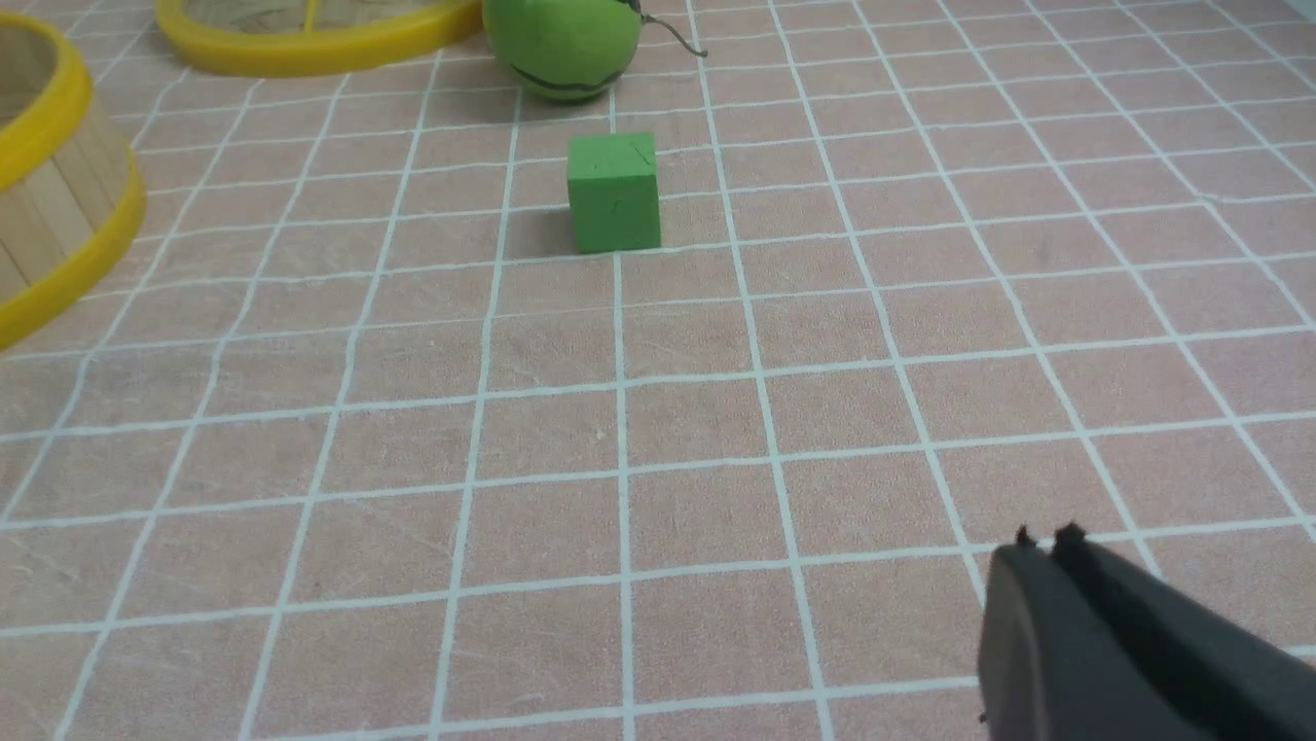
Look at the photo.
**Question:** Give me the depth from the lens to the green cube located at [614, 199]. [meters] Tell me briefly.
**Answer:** Roughly 0.36 m.

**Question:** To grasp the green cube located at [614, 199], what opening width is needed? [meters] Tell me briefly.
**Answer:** Around 0.03 m, I'd say.

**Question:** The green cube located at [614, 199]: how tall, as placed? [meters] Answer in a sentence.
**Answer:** I'd say 0.03 m.

